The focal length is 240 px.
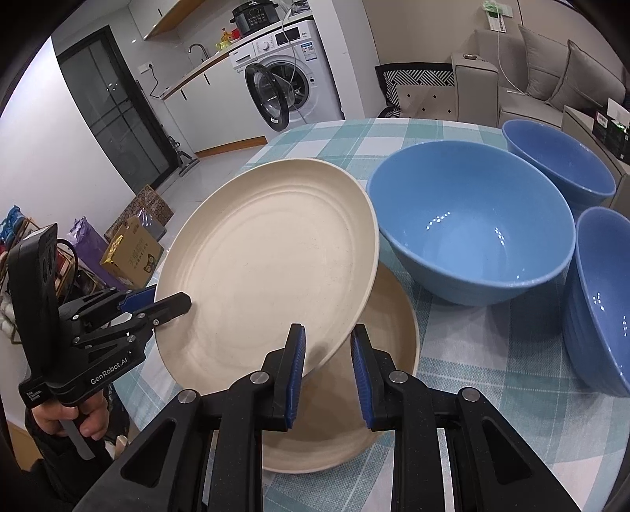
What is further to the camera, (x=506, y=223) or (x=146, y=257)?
(x=146, y=257)

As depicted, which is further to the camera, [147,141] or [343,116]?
[147,141]

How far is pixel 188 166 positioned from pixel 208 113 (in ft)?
2.182

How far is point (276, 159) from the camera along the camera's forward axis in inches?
17.51

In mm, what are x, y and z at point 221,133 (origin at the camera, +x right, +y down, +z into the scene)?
(-947, -1252, 1755)

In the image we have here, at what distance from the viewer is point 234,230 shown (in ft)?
0.661

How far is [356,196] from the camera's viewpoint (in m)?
0.152

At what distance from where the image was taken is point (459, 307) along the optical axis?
0.606ft

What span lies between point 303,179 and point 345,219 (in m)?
0.059

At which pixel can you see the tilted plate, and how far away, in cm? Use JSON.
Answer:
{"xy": [268, 260], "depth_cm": 17.5}

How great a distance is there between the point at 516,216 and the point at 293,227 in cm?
20.2

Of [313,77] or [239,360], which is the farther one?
[313,77]

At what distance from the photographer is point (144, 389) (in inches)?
8.38

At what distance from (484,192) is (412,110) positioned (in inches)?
67.12

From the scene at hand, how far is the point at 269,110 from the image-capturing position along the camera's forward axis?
4.038ft

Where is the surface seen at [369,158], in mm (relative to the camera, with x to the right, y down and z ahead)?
(69, -184, 355)

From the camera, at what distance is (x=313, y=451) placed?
0.132 meters

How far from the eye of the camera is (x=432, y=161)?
0.198m
